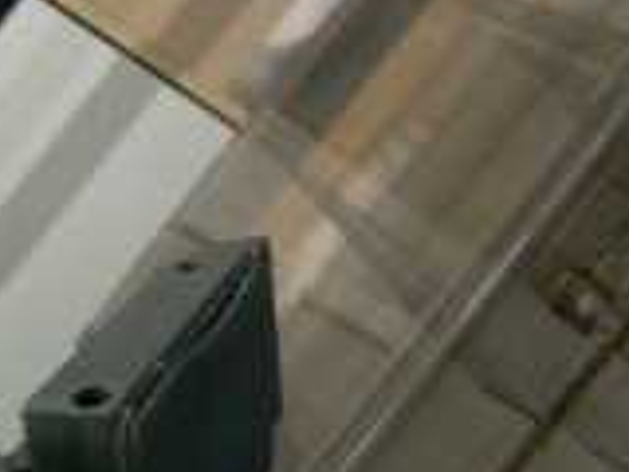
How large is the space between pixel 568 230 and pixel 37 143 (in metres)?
1.276

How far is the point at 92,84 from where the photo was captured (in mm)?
1330

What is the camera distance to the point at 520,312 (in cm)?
14.9

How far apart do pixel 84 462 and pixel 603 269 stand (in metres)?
0.107

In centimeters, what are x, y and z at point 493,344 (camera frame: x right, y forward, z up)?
(3.2, 15.0, -1.9)

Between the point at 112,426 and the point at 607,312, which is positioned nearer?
the point at 112,426

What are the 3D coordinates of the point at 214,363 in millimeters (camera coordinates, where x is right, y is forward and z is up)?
(-9, 82, -12)

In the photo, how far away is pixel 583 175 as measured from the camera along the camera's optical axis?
0.140 metres

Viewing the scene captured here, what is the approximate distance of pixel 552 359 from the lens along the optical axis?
0.156 metres

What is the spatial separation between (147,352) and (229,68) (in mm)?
1358

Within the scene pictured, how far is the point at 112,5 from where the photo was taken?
4.307 feet

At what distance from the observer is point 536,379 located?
0.511 feet

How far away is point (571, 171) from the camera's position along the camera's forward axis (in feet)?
0.460

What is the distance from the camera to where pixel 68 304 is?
145.0 cm

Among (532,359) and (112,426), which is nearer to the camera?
(112,426)

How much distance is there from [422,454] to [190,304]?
8.4cm

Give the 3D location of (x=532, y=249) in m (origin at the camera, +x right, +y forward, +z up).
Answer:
(0.038, 0.143, -0.002)

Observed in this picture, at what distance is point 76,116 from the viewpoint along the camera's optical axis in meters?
1.339

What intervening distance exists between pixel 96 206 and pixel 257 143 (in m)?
1.177
